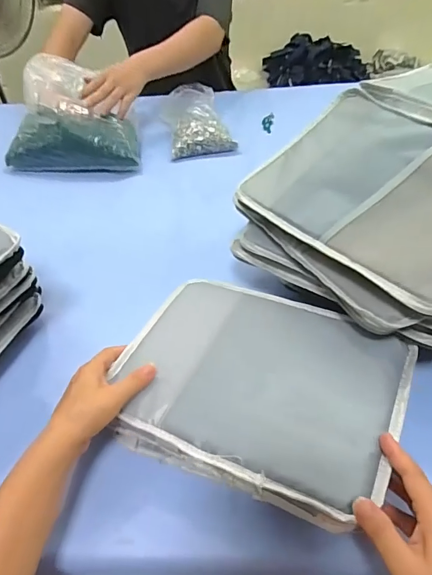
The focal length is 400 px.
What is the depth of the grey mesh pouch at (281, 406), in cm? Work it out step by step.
Endpoints: (113, 366), (388, 486)
Physical span ≈ 32.2 cm
Apparent span = √((388 - 113)² + (486 - 366)²) = 300 px
Depth = focal length × physical span / apparent span = 400 × 32.2 / 300 = 42.9 cm
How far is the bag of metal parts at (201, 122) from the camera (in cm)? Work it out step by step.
Endpoints: (194, 84), (205, 156)
Physical span ≈ 17.6 cm
Apparent span = √((205 - 194)² + (156 - 84)²) = 73 px
Depth = focal length × physical span / apparent span = 400 × 17.6 / 73 = 96.4 cm
